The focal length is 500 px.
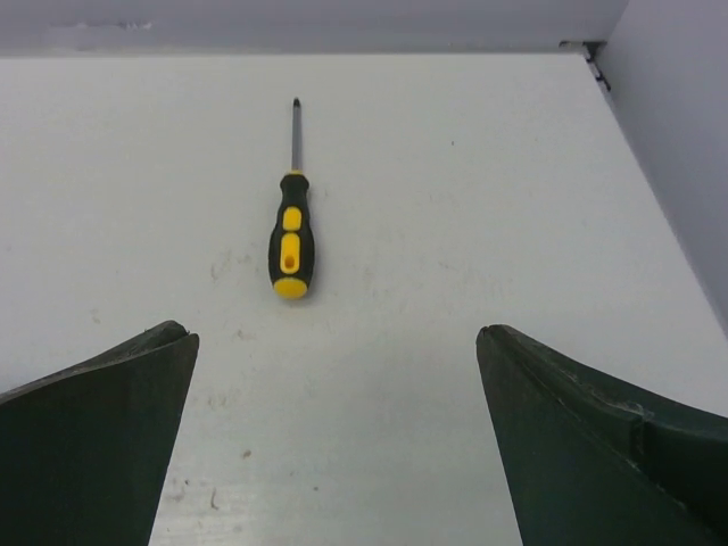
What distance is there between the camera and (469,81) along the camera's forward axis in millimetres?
457

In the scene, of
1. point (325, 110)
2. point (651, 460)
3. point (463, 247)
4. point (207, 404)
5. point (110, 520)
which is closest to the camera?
point (651, 460)

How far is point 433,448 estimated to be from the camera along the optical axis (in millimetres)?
279

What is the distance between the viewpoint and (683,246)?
1.351 feet

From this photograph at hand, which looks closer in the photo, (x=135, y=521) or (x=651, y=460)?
(x=651, y=460)

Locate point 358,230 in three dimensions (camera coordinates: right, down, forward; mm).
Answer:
(-4, -31, 357)

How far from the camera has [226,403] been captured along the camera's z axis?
0.933 feet

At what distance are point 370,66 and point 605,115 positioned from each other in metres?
0.216

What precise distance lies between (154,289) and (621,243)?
333mm

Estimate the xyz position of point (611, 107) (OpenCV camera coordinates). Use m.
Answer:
(0.224, -0.150, 0.452)

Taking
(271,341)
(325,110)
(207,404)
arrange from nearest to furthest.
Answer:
1. (207,404)
2. (271,341)
3. (325,110)

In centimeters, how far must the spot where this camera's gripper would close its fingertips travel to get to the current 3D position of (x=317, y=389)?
15.4

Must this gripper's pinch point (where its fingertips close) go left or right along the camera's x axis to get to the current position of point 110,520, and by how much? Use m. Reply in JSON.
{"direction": "left", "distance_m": 0.042}

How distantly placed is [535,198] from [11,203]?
0.393 metres

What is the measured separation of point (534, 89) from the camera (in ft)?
1.496

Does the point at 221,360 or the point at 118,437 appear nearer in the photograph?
the point at 118,437

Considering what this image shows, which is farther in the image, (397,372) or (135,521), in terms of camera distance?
(397,372)

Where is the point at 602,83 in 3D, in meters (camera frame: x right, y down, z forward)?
(0.236, -0.188, 0.496)

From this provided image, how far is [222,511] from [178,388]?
0.496 feet

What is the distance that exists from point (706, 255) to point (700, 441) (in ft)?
1.326

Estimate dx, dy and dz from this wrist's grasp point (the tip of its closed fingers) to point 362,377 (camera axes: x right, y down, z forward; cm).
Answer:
(0.8, 4.5, 15.0)

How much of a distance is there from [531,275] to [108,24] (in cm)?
44.6

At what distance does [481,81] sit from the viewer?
45.8cm

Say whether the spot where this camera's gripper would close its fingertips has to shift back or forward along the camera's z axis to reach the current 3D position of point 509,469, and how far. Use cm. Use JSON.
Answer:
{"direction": "back", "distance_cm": 2.2}

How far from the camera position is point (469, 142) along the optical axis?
16.25 inches

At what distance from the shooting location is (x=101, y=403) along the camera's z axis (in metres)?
0.092

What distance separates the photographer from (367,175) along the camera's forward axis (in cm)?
38.6
